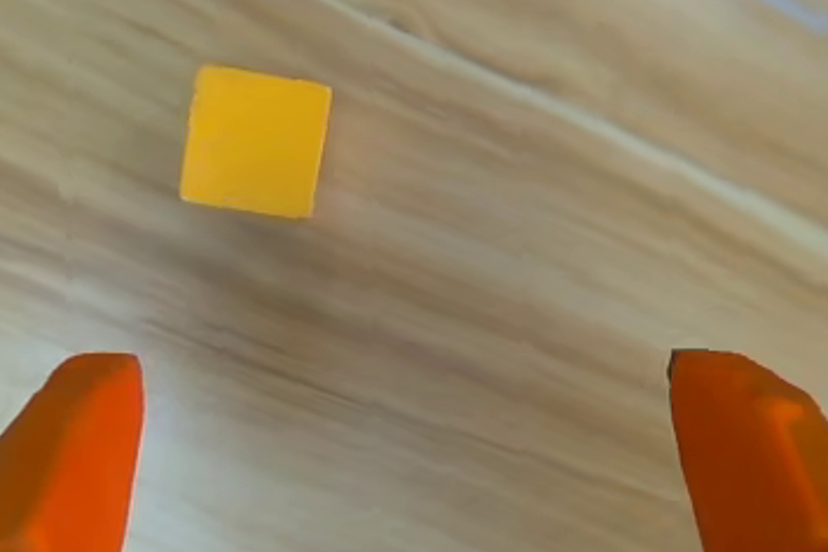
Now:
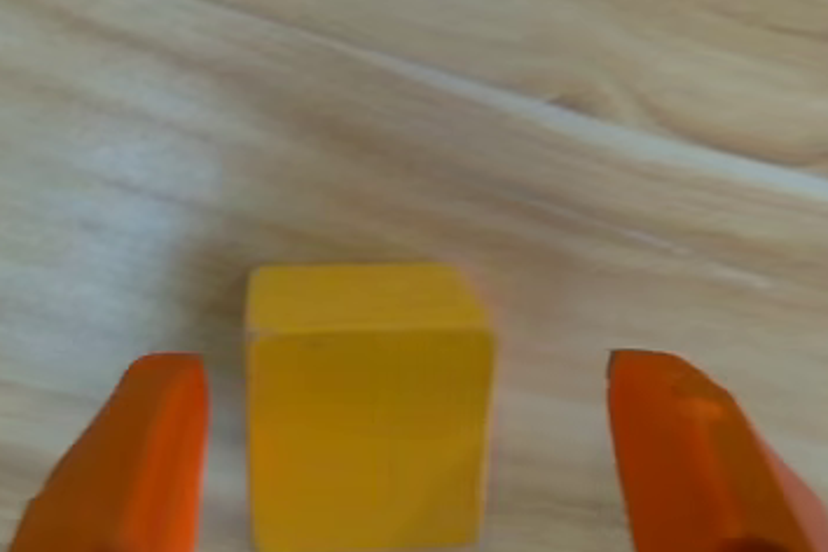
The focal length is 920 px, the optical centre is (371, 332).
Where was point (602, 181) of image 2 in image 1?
[414, 73]
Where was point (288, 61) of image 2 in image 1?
out of view
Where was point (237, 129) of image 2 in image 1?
[208, 6]
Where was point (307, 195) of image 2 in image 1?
[242, 51]
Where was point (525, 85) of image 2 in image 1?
[373, 10]
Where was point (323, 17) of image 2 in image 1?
out of view
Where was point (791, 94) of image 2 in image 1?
[526, 42]
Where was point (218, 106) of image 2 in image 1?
out of view
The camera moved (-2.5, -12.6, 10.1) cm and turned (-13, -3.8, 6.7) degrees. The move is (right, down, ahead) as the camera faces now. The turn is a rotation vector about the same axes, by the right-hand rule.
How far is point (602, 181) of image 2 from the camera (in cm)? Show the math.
Match in image 1: (414, 73)
Lens distortion: small
Without the rotation = (414, 73) rotated by (13, 3.8, -6.7) degrees = (436, -181)
Shift in y = -181 - 181 = -362 px
Pixels from centre = -181 - 332 = -513 px
Depth = (focal length * move down - pixels from centre * move ahead) / shift = (920 * (-12.6) - (-513) * 10.1) / (-362) = (-11592 - (-5181.3)) / (-362) = -6410.7 / (-362) = 17.7 cm
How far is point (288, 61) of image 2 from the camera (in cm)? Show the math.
Match in image 1: out of view, so can't triangulate
Depth ~ 16.5 cm
